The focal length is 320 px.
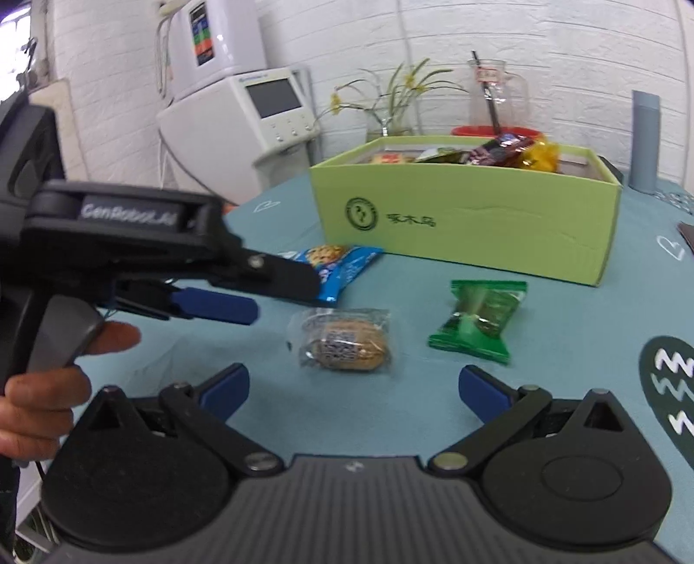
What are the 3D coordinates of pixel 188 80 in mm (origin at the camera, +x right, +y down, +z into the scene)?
(-471, -577, 660)

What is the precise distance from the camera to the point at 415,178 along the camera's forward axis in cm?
25.7

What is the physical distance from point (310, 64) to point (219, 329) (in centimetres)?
79.5

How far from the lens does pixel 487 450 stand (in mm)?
60

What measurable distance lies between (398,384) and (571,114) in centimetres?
68.4

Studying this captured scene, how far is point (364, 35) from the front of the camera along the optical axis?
613 mm

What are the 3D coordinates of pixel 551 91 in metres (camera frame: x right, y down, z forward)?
(0.406, -0.419, 0.499)

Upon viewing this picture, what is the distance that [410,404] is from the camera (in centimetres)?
17.5

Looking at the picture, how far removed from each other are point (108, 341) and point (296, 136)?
74.6 centimetres

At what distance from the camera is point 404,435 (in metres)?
0.159

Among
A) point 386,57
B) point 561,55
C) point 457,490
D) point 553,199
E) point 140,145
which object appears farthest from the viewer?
point 140,145

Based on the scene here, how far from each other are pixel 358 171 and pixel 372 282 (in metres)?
0.101

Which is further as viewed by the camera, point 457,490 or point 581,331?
point 581,331

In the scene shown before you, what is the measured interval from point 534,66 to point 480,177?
53.8 cm

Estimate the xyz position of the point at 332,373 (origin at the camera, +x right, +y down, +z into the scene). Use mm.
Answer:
(-17, 54, 204)

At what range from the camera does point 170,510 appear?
0.120ft

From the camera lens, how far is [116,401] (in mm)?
65

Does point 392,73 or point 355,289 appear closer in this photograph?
point 355,289

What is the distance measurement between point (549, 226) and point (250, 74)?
744 mm

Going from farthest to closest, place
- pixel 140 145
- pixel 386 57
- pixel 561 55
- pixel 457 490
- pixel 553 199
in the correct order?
pixel 140 145
pixel 386 57
pixel 561 55
pixel 553 199
pixel 457 490

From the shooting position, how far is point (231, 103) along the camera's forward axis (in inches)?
24.56

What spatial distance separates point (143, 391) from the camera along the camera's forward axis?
20.8 cm

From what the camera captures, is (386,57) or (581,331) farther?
(386,57)
